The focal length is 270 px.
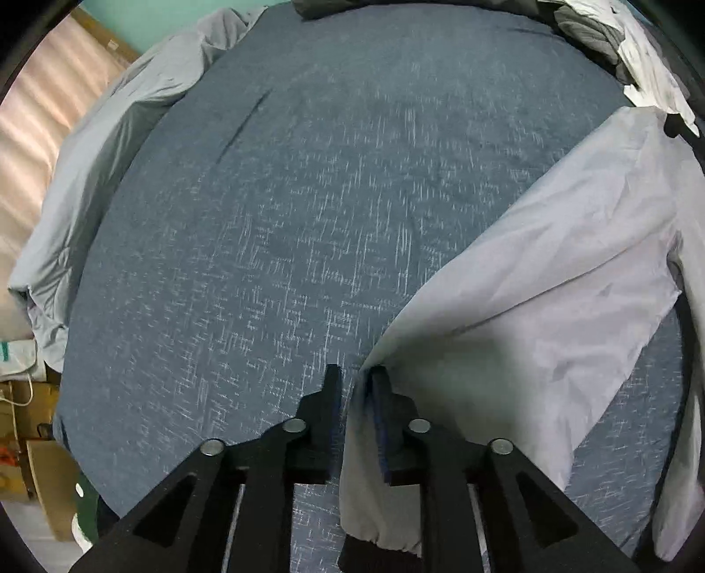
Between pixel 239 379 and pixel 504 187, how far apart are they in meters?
0.231

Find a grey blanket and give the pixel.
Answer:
(88, 176)

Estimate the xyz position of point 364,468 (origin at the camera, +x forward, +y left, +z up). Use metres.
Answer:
(0.116, -0.005, -0.084)

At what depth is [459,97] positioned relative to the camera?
197 mm

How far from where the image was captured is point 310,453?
0.237 feet

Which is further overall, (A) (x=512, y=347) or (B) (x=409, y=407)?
(A) (x=512, y=347)

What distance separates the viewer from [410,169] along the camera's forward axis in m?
0.183

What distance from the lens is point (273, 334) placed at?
168mm

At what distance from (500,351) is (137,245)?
0.350m

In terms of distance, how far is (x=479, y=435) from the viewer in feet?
0.377

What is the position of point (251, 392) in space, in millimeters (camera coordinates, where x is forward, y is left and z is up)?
(159, 67, -60)

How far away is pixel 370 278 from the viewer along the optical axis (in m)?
0.166

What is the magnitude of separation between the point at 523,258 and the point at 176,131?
477mm

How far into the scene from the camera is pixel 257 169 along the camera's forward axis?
0.214 m

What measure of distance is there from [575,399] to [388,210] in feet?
0.558

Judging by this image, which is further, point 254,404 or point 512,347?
point 254,404

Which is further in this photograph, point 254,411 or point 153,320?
point 153,320

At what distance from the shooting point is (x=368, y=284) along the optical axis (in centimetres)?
16.6
